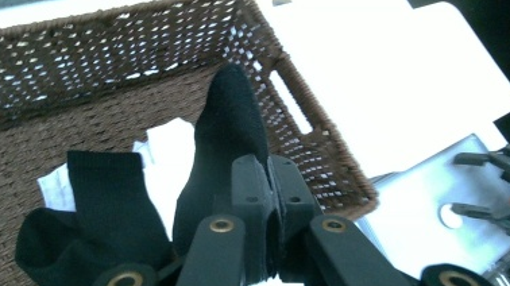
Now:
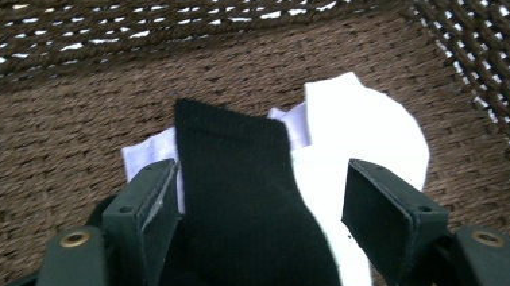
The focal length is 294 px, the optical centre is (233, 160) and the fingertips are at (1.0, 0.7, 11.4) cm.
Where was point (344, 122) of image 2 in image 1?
[173, 149]
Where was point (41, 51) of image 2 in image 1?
out of view
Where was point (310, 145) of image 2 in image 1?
[154, 164]
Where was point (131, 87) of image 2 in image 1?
[38, 135]
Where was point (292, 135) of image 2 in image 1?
[144, 159]
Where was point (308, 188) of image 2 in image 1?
[154, 188]
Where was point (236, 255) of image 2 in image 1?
[110, 229]
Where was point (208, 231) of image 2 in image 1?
[94, 220]
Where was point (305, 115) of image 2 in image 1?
[149, 148]
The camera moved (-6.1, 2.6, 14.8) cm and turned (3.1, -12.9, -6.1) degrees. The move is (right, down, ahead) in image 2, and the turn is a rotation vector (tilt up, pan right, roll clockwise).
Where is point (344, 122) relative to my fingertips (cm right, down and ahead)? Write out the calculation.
Match in image 1: (173, 149)
Lens distortion: small
Corrected for the turn = (173, 149) rotated by (-3.1, 12.9, 6.1) degrees = (241, 162)
Parallax in x = 241 − 344 = -103 px
Pixels from centre = 241 − 233 = 8 px
Depth = (focal length × move right − pixels from centre × move ahead) / parallax = (294 × (-6.1) − 8 × 14.8) / (-103) = (-1793.4 − 118.4) / (-103) = -1911.8 / (-103) = 18.6 cm
Right of the camera = (x − centre x) × depth / focal length = (344 − 233) × 18.6 / 294 = 7.0 cm
Down from the camera = (y − centre y) × depth / focal length = (122 − 160) × 18.6 / 294 = -2.4 cm
Offset = (right, down, depth) − fingertips = (7.0, -2.4, 18.6) − (1.0, 0.7, 11.4) = (6.0, -3.1, 7.2) cm
Between the fingers? no
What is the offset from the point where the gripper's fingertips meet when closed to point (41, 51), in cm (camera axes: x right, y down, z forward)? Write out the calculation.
Match in image 1: out of view, so can't triangulate
Depth by eye ≈ 20.4 cm
Right of the camera ≈ -13.6 cm
Down from the camera ≈ -7.6 cm
Offset = (right, down, depth) − fingertips = (-13.6, -7.6, 20.4) − (1.0, 0.7, 11.4) = (-14.6, -8.3, 9.0) cm
Between the fingers? no
